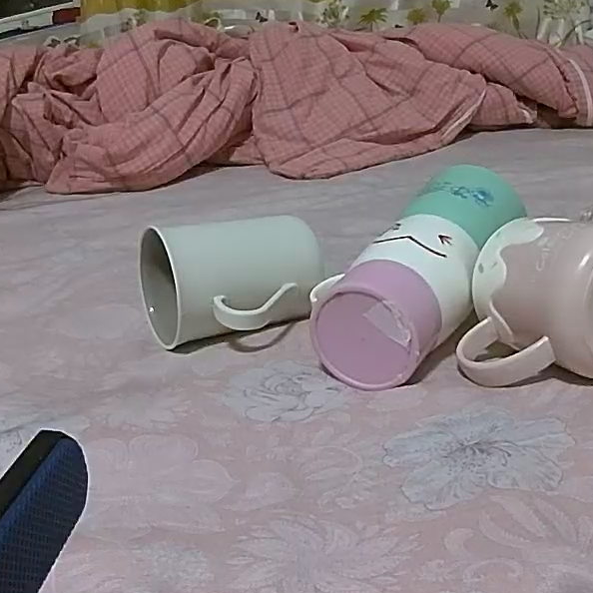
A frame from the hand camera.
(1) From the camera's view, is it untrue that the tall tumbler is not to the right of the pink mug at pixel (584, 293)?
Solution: no
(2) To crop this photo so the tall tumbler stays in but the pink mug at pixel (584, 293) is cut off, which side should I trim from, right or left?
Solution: right
